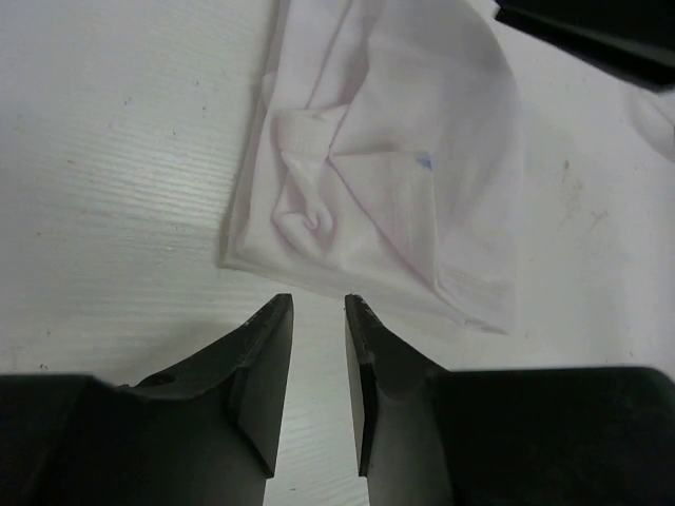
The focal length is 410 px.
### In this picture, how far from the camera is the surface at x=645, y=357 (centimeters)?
48.9 centimeters

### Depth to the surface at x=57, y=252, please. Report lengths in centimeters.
13.8 centimeters

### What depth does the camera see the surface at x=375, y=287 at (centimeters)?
22.0 centimeters

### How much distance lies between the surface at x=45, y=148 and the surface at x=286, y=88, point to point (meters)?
0.106 meters

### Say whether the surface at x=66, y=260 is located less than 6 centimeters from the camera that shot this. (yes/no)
no

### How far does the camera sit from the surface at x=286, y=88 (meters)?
0.197 meters

